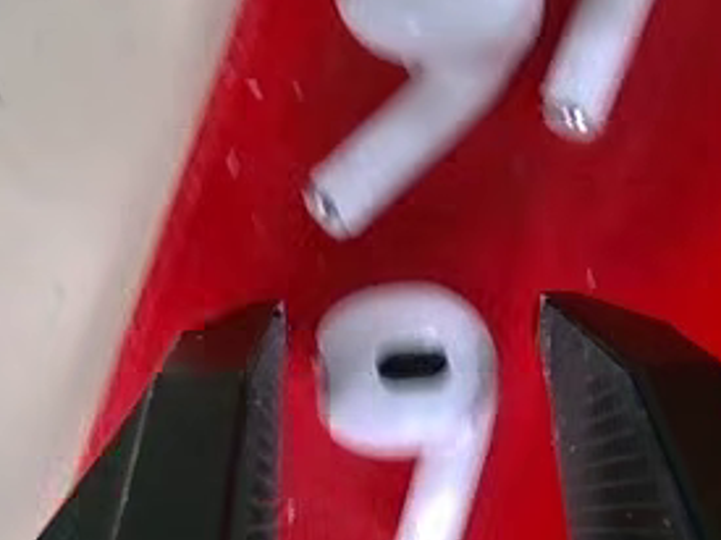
Query: Report the depth value at the surface at (709, 22). Answer in m. Tell me briefly.
Result: Estimated at 0.119m.
Query: What is the distance between the camera and the surface at (281, 315) (m)? Tell me briefly.
Result: The surface at (281, 315) sits about 0.098m away.
Query: At what distance from the camera does the surface at (111, 226) appear (m)? Tell me briefly.
Result: The camera is 0.114m from the surface at (111, 226).
